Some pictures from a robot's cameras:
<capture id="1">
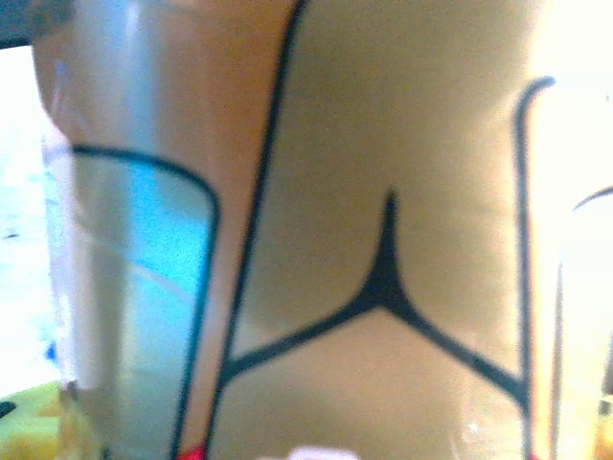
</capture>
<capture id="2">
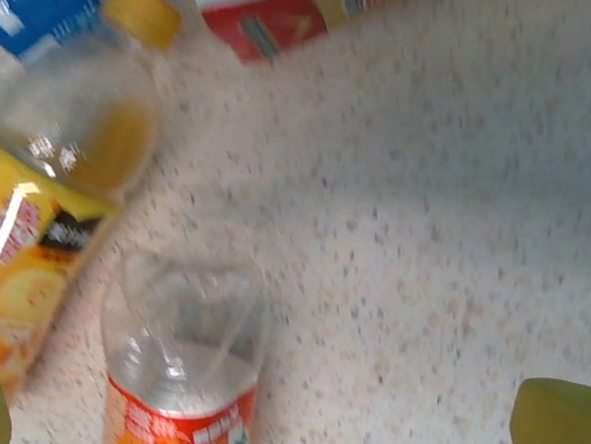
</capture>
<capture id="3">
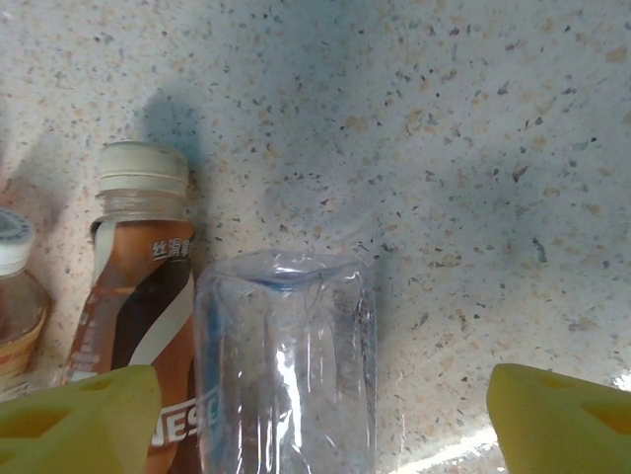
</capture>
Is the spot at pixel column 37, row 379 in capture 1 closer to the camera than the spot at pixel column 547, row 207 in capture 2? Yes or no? No
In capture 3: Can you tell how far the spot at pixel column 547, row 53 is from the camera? 110 mm
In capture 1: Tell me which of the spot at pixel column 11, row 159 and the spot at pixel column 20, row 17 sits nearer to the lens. The spot at pixel column 11, row 159
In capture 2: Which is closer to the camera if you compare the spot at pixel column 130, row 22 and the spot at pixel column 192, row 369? The spot at pixel column 192, row 369
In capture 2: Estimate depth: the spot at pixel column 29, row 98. 194 mm
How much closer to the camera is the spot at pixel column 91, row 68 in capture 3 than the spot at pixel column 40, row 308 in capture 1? 124 mm
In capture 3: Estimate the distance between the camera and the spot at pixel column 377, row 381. 140 mm
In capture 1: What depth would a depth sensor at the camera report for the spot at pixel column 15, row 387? 268 mm
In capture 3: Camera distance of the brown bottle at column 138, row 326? 128 mm
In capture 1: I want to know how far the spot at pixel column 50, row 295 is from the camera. 305 mm
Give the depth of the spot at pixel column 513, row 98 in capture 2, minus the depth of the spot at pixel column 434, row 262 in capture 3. 66 mm
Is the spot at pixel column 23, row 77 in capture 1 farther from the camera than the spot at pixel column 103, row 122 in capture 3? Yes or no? Yes
